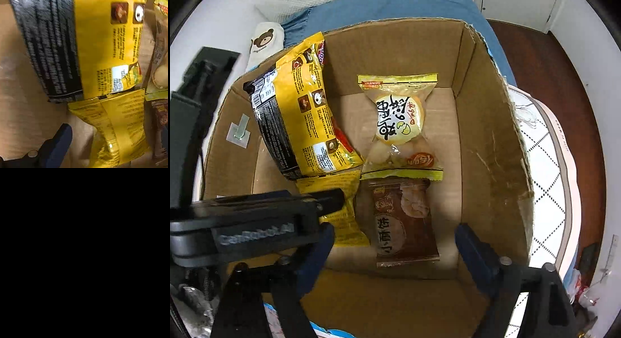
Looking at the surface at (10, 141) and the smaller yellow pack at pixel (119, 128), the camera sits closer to the smaller yellow pack at pixel (119, 128).
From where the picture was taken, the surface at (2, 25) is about 15.1 cm away.
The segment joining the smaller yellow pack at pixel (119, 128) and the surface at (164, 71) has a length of 8.0 cm.
